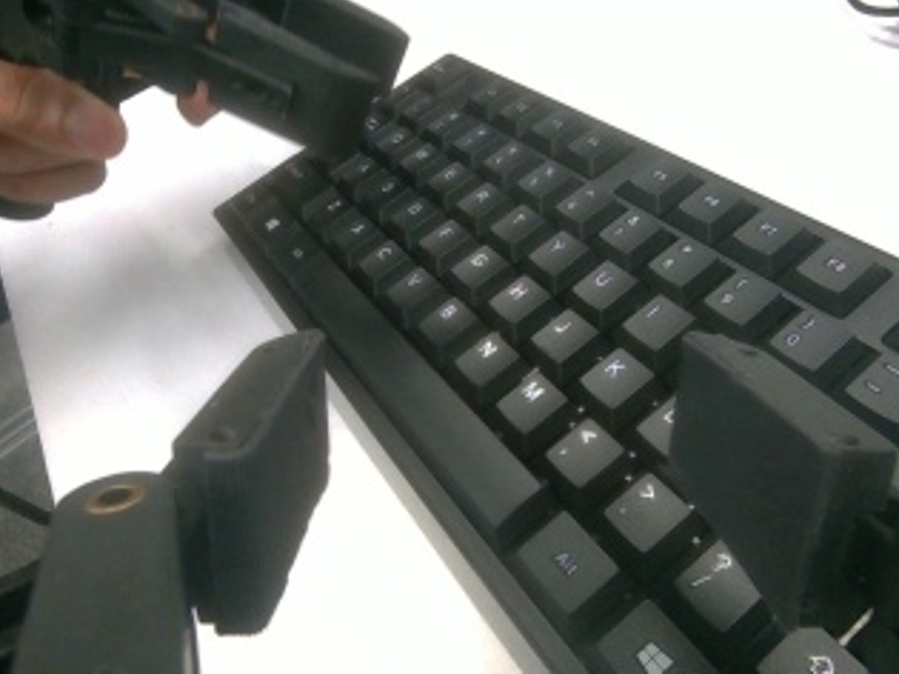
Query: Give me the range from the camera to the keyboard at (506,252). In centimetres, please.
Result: 19.2 centimetres
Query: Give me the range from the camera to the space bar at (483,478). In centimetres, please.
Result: 14.7 centimetres
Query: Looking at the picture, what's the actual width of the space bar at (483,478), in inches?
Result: 0.7 inches
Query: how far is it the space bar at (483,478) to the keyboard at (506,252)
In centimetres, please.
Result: 7.5 centimetres
